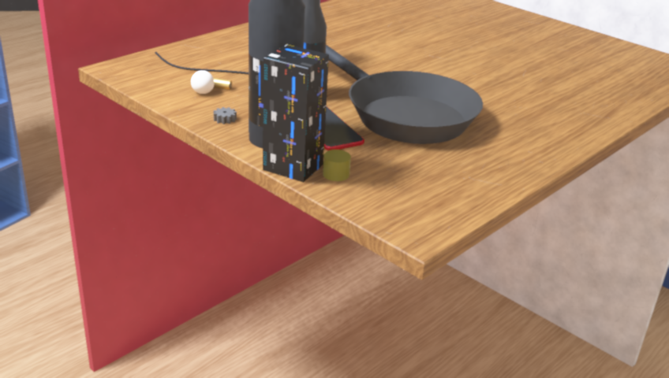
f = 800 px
Measured from the camera, the box at <294, 111> is 118 centimeters away.
The vector from the ball at <202, 82> to the box at <294, 111> has a length of 35 centimeters.
The surface at <99, 220> is farther from the camera than the cylinder at <336, 165> by 65 centimeters.
Along the camera's viewing axis, the surface at <427, 130> is 133 centimeters out.
A string stretched from the gear at <225, 115> to the surface at <332, 94> would measure 24 centimeters.
Straight-line distance, the surface at <99, 220> to the cylinder at <336, 165>: 86 centimeters.
Looking through the camera, the ball at <202, 82> is about 147 centimeters away.
The distance from the camera to the gear at <225, 115> is 139 centimeters.
